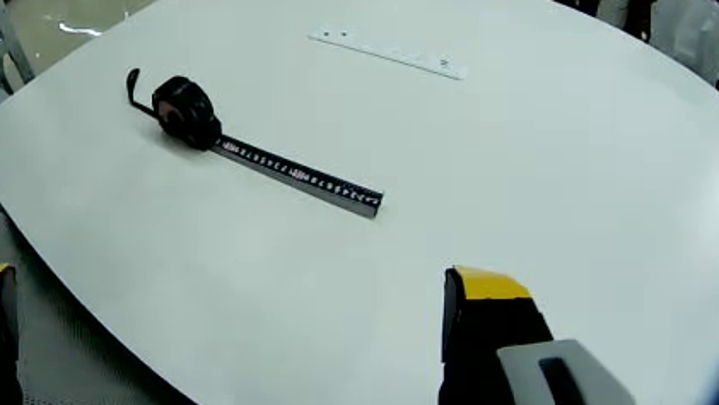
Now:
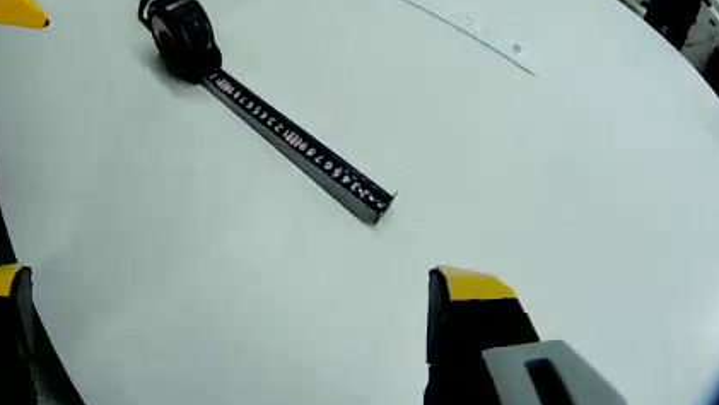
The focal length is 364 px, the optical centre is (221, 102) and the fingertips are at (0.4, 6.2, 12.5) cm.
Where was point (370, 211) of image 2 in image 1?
[370, 209]
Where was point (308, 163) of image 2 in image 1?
[314, 188]
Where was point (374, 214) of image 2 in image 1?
[373, 210]
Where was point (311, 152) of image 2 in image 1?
[314, 180]
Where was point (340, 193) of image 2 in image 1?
[344, 203]
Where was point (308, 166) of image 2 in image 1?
[314, 190]
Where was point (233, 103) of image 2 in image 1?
[240, 158]
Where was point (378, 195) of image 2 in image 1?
[372, 196]
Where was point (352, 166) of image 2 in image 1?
[348, 182]
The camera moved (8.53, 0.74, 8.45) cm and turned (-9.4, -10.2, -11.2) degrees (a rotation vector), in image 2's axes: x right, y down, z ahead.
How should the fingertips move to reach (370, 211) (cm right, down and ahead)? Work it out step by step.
Same point in image 1: (370, 209)
Lens distortion: significant, but it mostly cancels in the depth
With the camera's turn undone = (370, 209) rotated by (9.4, 10.2, 11.2) degrees = (424, 187)
Shift in x = 424 − 370 = 54 px
Pixels from centre = 424 − 221 = 203 px
Depth = (focal length × move right − pixels from centre × move ahead) ÷ shift = (364 × 8.53 − 203 × 8.45) ÷ 54 = (3104.92 − 1715.35) ÷ 54 = 1389.57 ÷ 54 = 25.7 cm
Right of the camera ≈ 11.5 cm
Down from the camera ≈ 8.4 cm
From the fingertips = (right, down, depth) − fingertips = (11.5, 8.4, 25.7) − (0.4, 6.2, 12.5) = (11.1, 2.2, 13.2) cm
Would the fingertips close on that exact spot? no
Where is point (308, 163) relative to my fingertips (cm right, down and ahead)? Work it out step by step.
Same point in image 1: (314, 188)
Lens distortion: small
With the camera's turn undone = (314, 188) rotated by (9.4, 10.2, 11.2) degrees = (369, 153)
Shift in x = 369 − 308 = 61 px
Pixels from centre = 369 − 221 = 148 px
Depth = (focal length × move right − pixels from centre × move ahead) ÷ shift = (364 × 8.53 − 148 × 8.45) ÷ 61 = (3104.92 − 1250.6) ÷ 61 = 1854.32 ÷ 61 = 30.4 cm
Right of the camera ≈ 7.4 cm
Down from the camera ≈ 5.2 cm
From the fingertips = (right, down, depth) − fingertips = (7.4, 5.2, 30.4) − (0.4, 6.2, 12.5) = (7.0, -1.0, 17.9) cm
Would the fingertips close on that exact spot? no
